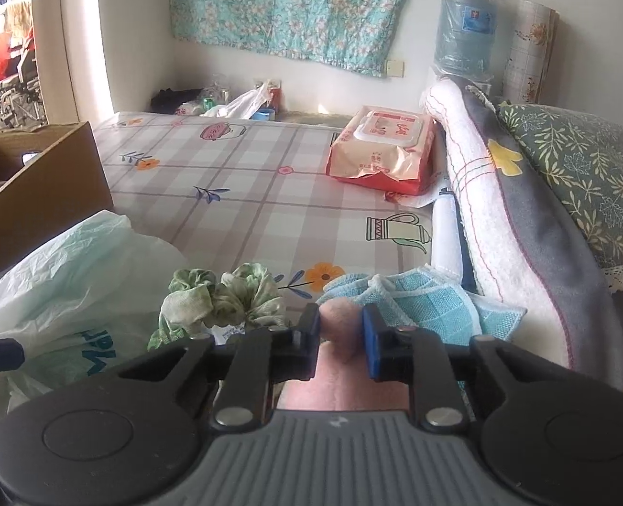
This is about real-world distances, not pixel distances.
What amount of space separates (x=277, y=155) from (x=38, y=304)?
0.38 meters

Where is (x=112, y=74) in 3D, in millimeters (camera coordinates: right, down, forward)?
(-961, -816, 1349)

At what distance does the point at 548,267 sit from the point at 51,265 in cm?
31.4

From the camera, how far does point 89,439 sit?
47 mm

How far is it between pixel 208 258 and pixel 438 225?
217 mm

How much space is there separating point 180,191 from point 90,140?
13.2 cm

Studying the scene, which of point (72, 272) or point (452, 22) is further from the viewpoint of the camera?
point (452, 22)

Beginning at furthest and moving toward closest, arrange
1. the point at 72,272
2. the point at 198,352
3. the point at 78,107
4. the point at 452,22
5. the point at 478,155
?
the point at 78,107
the point at 452,22
the point at 478,155
the point at 72,272
the point at 198,352

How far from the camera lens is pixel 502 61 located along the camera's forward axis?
51.77 inches

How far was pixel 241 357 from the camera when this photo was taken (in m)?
0.08

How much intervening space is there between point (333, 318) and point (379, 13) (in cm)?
174.4

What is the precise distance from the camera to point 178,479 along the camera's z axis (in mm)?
44

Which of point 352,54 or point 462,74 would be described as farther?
point 352,54

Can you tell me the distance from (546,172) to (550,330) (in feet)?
0.65

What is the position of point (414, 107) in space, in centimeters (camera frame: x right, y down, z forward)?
(52.5, -75.0, 169.4)

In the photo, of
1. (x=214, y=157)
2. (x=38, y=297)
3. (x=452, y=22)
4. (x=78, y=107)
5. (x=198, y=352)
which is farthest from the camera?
(x=78, y=107)

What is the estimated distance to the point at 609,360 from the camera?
14.9 centimetres

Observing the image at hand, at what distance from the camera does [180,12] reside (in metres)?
1.55

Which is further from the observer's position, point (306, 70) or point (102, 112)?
point (306, 70)

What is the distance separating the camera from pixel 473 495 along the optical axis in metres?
0.04

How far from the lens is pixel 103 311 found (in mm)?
189

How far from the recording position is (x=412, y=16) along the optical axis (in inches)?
54.56

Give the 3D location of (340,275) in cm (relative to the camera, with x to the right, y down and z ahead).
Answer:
(2.5, 1.9, 30.7)
